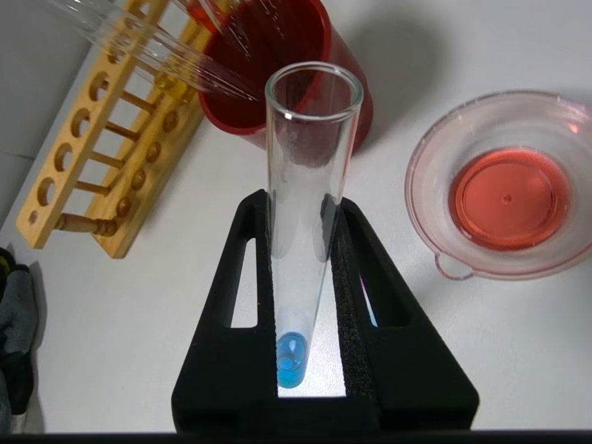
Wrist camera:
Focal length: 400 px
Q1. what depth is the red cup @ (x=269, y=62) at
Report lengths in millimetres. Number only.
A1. 232

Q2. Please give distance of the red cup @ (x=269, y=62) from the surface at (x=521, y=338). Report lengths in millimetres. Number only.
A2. 203

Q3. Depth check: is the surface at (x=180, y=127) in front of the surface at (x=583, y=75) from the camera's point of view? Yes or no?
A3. no

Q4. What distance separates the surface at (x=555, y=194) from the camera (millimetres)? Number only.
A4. 212

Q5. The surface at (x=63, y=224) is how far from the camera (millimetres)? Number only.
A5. 304

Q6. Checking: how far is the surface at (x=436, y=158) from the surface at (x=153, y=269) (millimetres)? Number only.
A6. 243

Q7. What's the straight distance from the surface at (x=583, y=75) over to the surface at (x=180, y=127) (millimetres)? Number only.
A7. 273

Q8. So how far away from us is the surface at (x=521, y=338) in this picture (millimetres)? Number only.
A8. 213

